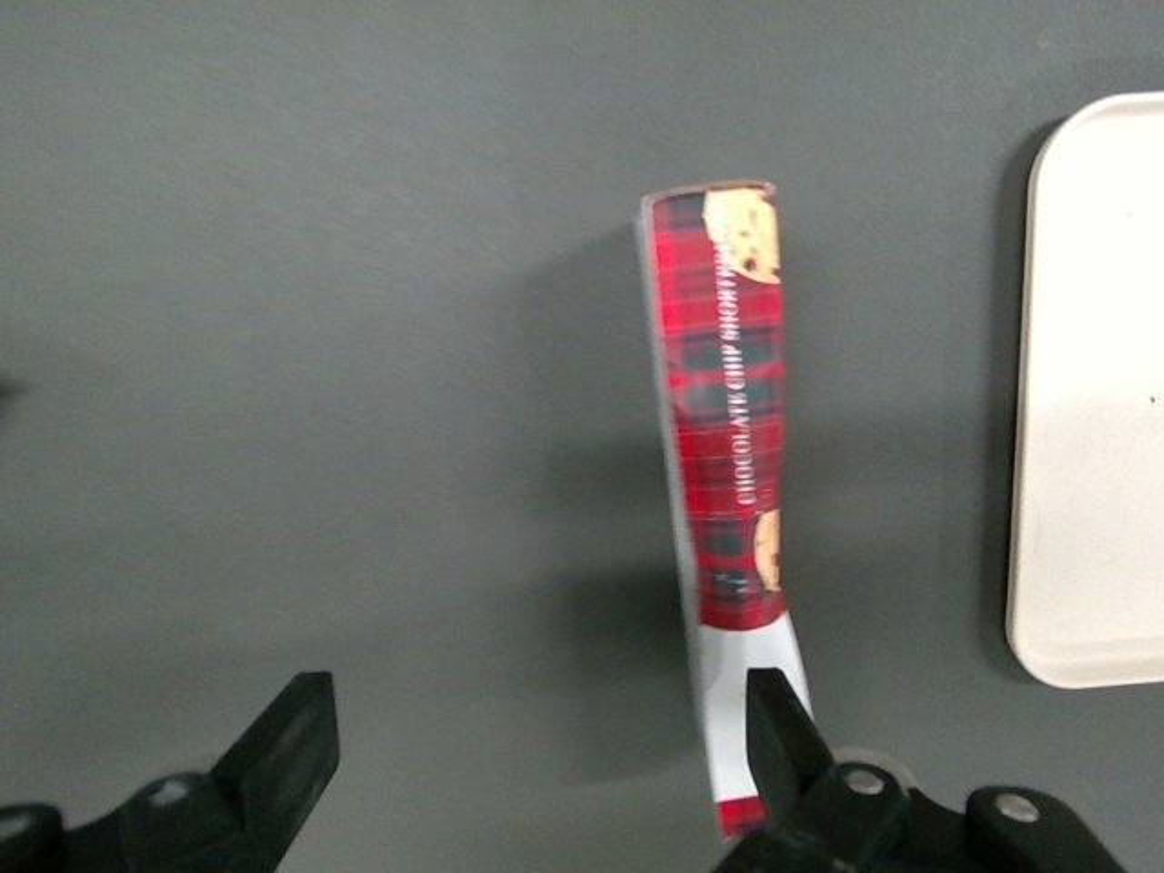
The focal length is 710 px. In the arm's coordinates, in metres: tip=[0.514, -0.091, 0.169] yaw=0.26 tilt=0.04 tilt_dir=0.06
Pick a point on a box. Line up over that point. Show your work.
Box: pixel (733, 457)
Going straight down, the gripper lands at: (545, 499)
Gap right in the picture ~ 0.062 m
Gap up in the picture ~ 0.036 m
Picture right, in the arm's axes = (cos(yaw), sin(yaw)) = (cos(0.26), sin(0.26)) = (0.966, 0.257)
Picture up, in the arm's axes = (-sin(yaw), cos(yaw)) = (-0.257, 0.966)
Move = gap right * picture right + gap up * picture up = 0.062 * (0.966, 0.257) + 0.036 * (-0.257, 0.966) = (0.051, 0.051) m
Goal = tip + move = (0.514, -0.091) + (0.051, 0.051) = (0.565, -0.040) m
Distance to move = sqrt(0.051**2 + 0.051**2) = 0.072 m
Lined up to begin with (within 0.02 m)? 0.072 >= 0.02, so no
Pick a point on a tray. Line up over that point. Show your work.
Tray: pixel (1093, 401)
Going straight down, the gripper lands at: (545, 499)
Gap right in the picture ~ 0.255 m
Gap up in the picture ~ 0.041 m
Picture right, in the arm's axes = (cos(yaw), sin(yaw)) = (cos(0.26), sin(0.26)) = (0.966, 0.257)
Picture up, in the arm's axes = (-sin(yaw), cos(yaw)) = (-0.257, 0.966)
Move = gap right * picture right + gap up * picture up = 0.255 * (0.966, 0.257) + 0.041 * (-0.257, 0.966) = (0.236, 0.105) m
Goal = tip + move = (0.514, -0.091) + (0.236, 0.105) = (0.750, 0.014) m
Distance to move = sqrt(0.236**2 + 0.105**2) = 0.258 m
Lined up to begin with (within 0.02 m)? 0.258 >= 0.02, so no
